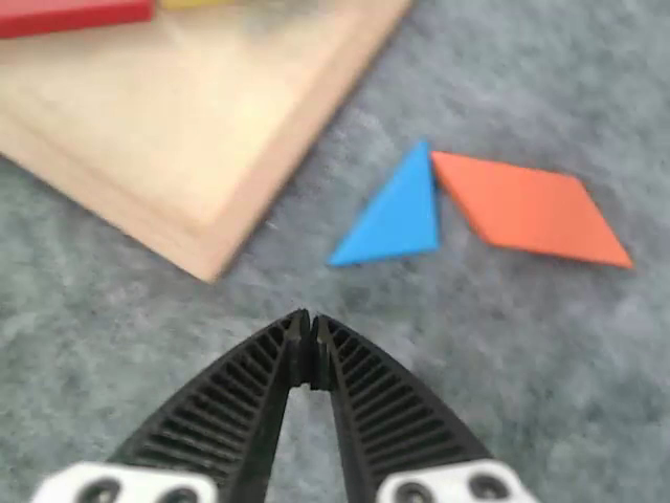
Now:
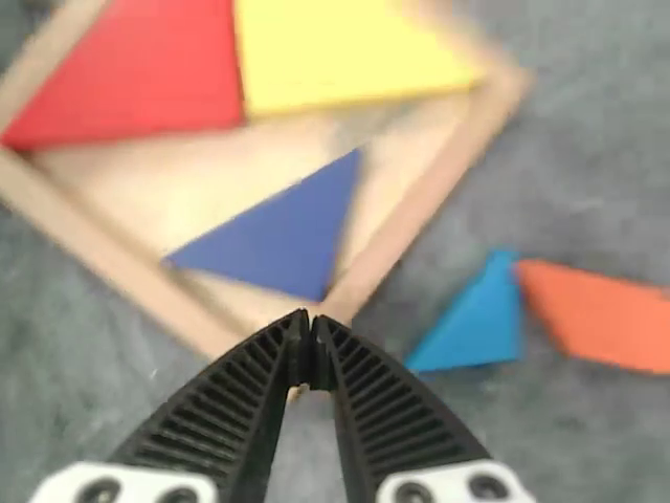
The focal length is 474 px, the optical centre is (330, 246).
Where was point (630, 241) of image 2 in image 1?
[544, 131]
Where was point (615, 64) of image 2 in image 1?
out of view
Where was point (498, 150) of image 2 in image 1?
[411, 45]
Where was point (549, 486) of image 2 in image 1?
[477, 375]
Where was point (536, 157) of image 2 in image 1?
[449, 51]
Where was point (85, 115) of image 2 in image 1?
out of view
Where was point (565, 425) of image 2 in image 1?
[490, 314]
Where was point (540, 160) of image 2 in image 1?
[453, 54]
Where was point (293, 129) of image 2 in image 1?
[200, 24]
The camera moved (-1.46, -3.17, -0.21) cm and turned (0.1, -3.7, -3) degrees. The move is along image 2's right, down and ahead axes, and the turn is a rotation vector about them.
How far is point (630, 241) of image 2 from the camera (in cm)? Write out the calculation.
Same point in image 1: (544, 131)
Lens distortion: small
With the camera's turn undone = (544, 131) rotated by (-0.1, 3.7, 3) degrees = (588, 141)
Shift in y = 141 - 241 = -100 px
Pixels from centre = 141 - 246 = -105 px
Depth = (focal length * move down - pixels from centre * move ahead) / shift = (474 * (-3.17) - (-105) * (-0.21)) / (-100) = (-1502.58 - 22.05) / (-100) = -1524.63 / (-100) = 15.2 cm
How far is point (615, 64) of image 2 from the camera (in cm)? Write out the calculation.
Same point in image 1: out of view, so can't triangulate
Estimated depth: about 15.5 cm
